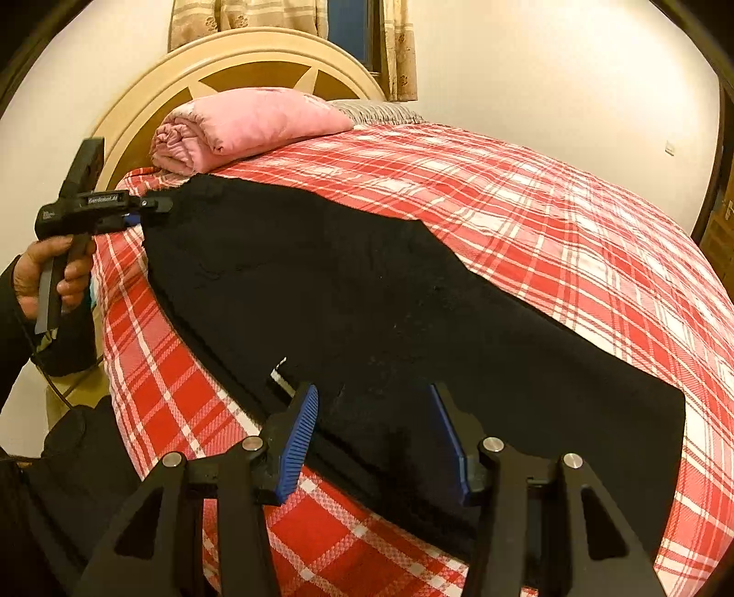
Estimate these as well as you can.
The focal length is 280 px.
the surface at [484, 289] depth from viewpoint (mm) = 215
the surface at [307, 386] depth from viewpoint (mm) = 112
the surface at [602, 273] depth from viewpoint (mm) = 270
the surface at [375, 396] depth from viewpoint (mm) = 154
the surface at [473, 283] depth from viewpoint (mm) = 220
